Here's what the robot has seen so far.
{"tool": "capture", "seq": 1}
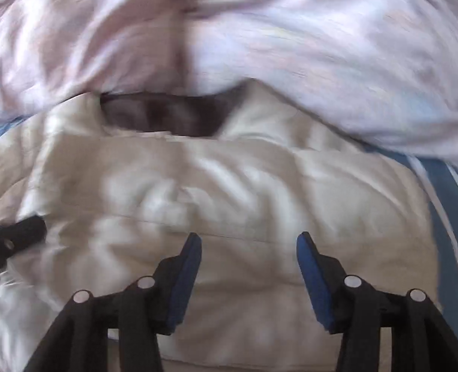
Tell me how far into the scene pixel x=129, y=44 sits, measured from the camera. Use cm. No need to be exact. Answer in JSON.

{"value_cm": 22}

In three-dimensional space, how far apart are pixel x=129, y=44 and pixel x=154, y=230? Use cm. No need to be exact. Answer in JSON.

{"value_cm": 22}

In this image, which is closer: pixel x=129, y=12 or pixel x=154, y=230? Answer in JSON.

{"value": "pixel x=154, y=230"}

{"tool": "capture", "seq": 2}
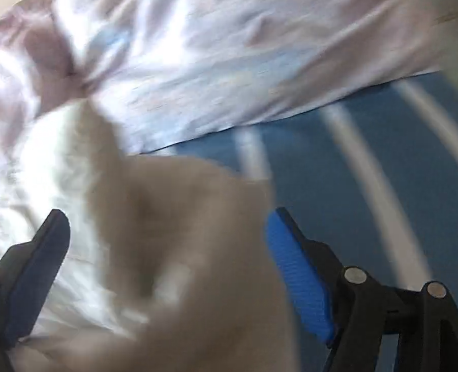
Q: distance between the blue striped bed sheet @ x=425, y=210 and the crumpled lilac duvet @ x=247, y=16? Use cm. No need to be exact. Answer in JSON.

{"value_cm": 30}

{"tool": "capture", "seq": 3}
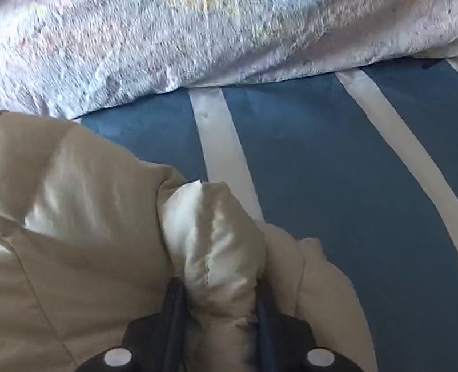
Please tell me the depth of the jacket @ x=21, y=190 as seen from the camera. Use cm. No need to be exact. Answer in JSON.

{"value_cm": 11}

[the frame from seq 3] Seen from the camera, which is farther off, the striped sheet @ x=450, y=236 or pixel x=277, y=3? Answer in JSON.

{"value": "pixel x=277, y=3"}

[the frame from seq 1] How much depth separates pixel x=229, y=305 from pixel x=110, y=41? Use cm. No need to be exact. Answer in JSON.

{"value_cm": 9}

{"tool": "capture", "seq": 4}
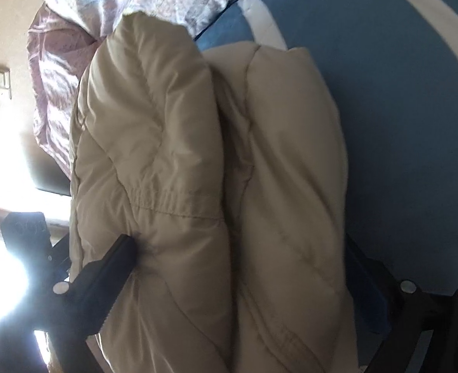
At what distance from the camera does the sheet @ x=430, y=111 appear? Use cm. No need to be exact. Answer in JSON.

{"value_cm": 9}

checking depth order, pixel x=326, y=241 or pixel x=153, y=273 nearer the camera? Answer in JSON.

{"value": "pixel x=326, y=241"}

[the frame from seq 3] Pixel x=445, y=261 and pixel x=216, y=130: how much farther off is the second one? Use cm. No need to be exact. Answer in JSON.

{"value_cm": 10}

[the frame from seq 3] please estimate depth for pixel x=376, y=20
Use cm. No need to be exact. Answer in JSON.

{"value_cm": 26}

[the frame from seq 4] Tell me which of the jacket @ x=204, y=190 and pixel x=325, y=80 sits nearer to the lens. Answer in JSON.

{"value": "jacket @ x=204, y=190"}

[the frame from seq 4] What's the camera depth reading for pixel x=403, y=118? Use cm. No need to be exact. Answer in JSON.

{"value_cm": 10}

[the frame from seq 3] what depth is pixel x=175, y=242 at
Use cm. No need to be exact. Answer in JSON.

{"value_cm": 12}

